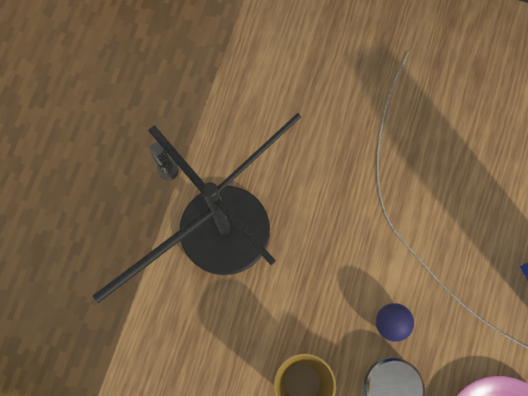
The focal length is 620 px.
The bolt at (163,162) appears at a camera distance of 879 millimeters.
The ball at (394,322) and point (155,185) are 1111 millimeters apart.
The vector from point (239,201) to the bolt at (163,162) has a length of 160 millimeters.
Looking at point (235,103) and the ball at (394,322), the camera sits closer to the ball at (394,322).
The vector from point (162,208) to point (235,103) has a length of 861 millimeters.
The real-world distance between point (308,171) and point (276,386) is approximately 346 millimeters.
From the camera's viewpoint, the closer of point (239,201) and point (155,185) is point (239,201).
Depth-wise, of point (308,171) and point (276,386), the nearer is point (276,386).
